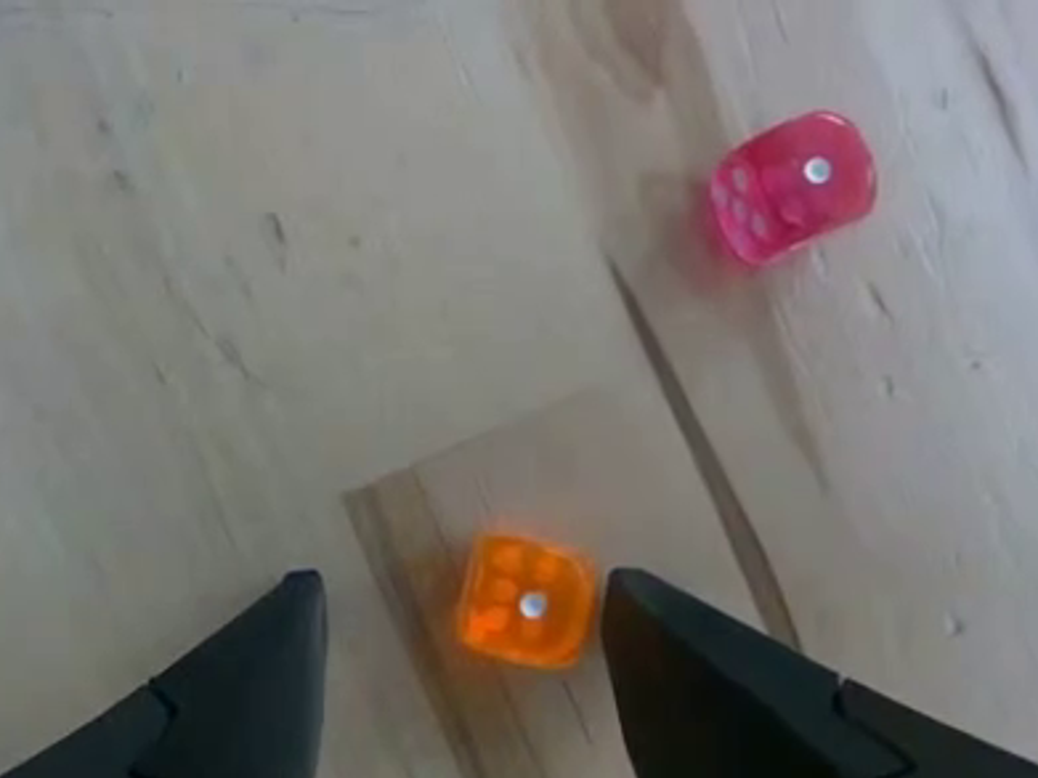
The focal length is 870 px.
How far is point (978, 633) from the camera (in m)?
0.111
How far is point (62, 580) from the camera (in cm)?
11.0
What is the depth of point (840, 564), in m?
0.111
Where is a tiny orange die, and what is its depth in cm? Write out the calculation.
Pixel: (529, 588)
Opposite edges: (466, 587), (589, 618)
Size in pixels = √((589 − 466)² + (618 − 587)²) = 127 px
Physical size ≈ 1.6 cm
Depth = focal length × physical size / size in pixels = 870 × 1.6 / 127 = 11.0 cm
